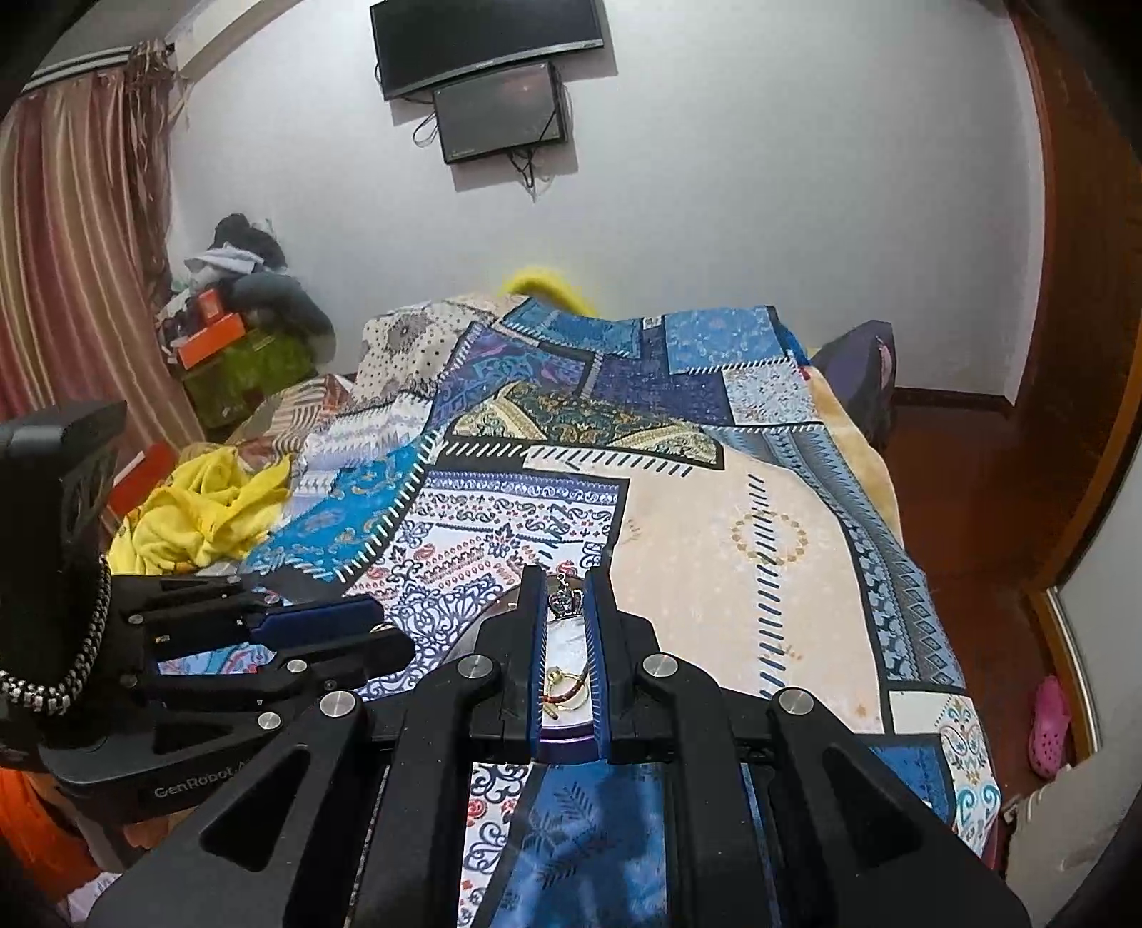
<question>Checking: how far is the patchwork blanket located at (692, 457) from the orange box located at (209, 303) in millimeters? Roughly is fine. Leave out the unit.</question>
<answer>1664</answer>
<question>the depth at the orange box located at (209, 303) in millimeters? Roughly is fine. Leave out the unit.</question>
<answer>1127</answer>
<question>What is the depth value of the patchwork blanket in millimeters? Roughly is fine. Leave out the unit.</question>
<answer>349</answer>
